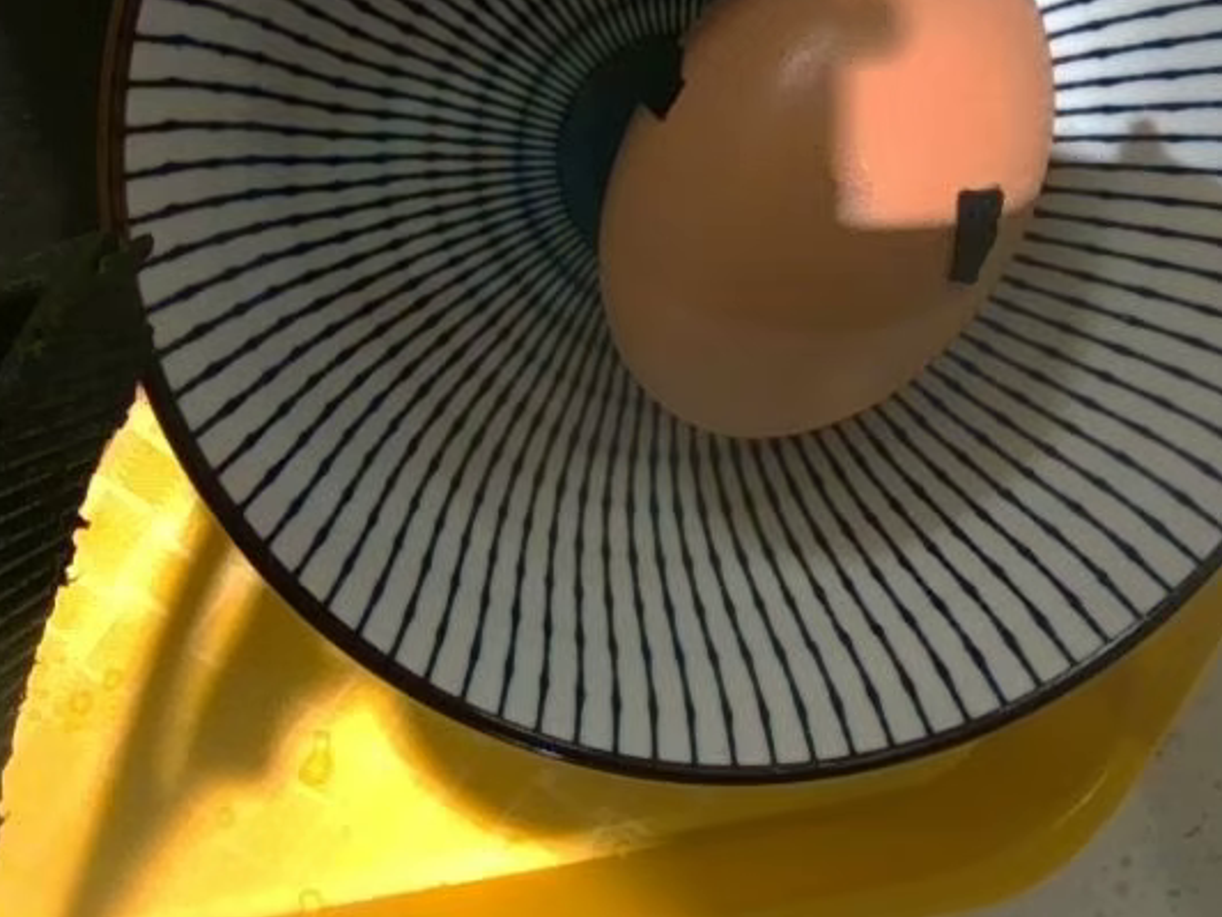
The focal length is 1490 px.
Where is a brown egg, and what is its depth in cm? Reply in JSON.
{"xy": [823, 164], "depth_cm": 14.4}
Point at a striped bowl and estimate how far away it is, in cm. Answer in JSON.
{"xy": [373, 249], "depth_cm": 15.9}
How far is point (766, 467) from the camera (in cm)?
17.5
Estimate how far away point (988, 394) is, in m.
0.17
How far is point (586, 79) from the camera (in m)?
0.17
